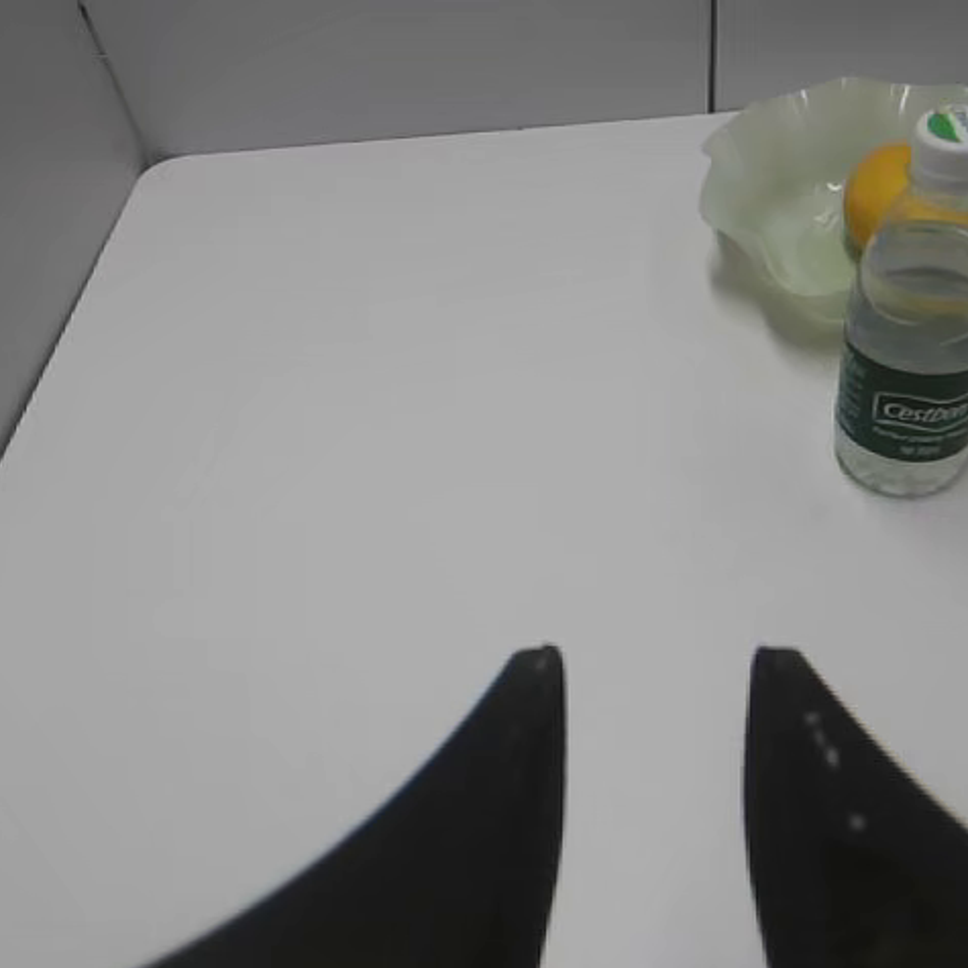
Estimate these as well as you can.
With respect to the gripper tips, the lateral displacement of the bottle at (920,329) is 10.8 centimetres right.
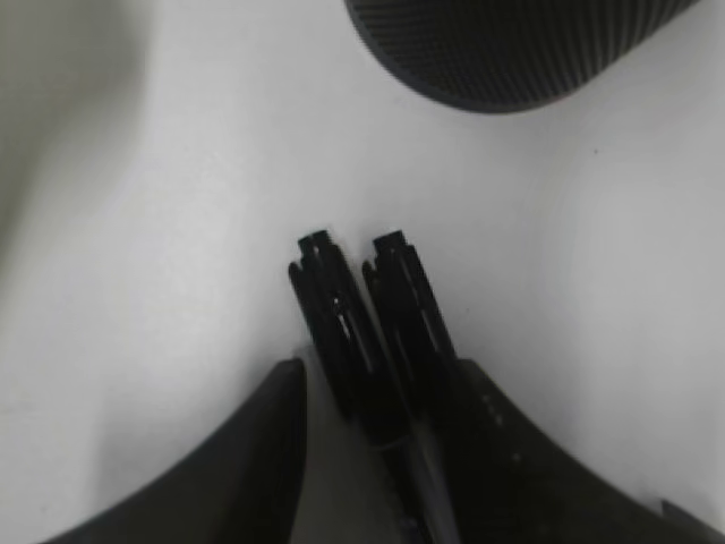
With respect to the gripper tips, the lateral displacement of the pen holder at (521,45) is 2.6 centimetres right.
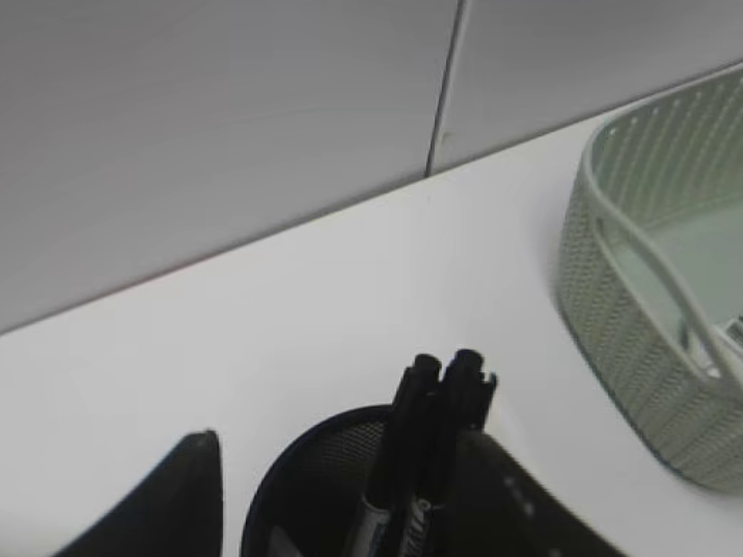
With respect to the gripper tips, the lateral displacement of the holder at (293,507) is 1.1 centimetres left.
